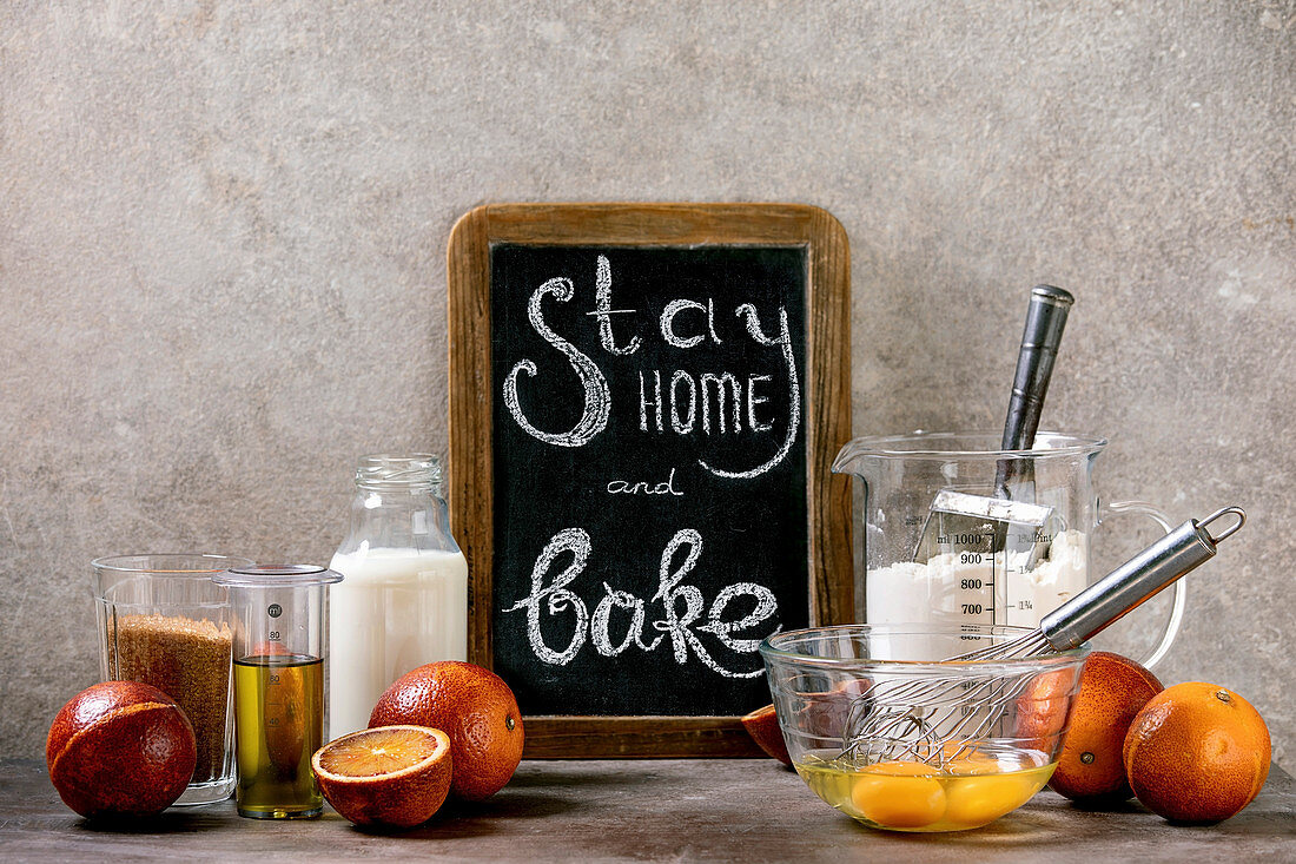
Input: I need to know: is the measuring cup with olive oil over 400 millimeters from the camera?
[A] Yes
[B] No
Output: A
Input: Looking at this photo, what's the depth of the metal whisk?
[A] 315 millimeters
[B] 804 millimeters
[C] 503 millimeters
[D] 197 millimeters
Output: B
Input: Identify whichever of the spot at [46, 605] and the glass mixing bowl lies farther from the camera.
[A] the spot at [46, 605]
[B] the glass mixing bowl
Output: A
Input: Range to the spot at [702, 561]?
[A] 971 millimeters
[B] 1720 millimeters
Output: A
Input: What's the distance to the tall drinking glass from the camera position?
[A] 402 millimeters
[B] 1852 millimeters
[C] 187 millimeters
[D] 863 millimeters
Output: D
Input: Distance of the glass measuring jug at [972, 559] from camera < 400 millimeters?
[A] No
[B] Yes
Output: A
